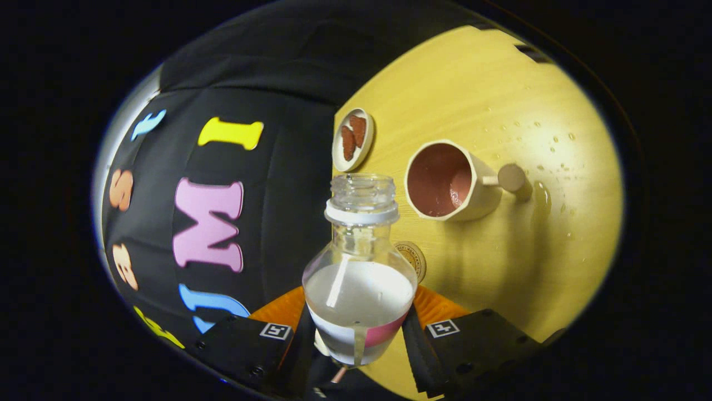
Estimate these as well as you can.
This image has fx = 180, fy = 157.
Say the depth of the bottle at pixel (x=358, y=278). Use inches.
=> 3.2 inches, roughly.
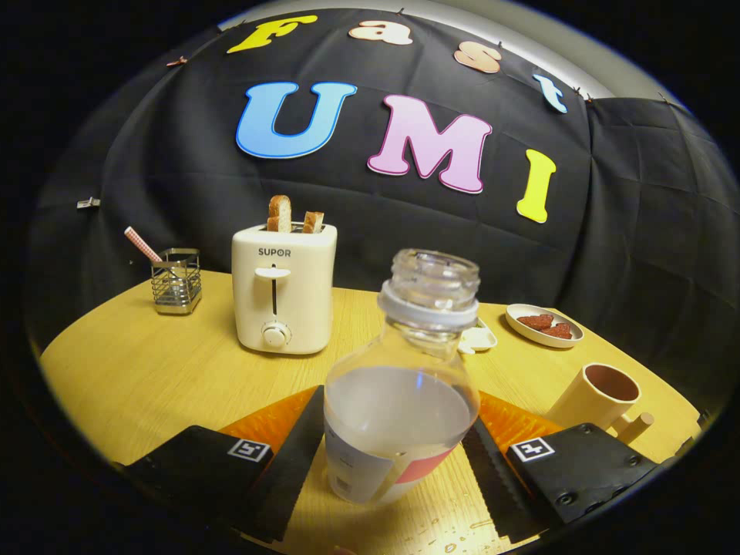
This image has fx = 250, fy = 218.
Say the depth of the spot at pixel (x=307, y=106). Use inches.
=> 19.7 inches, roughly.
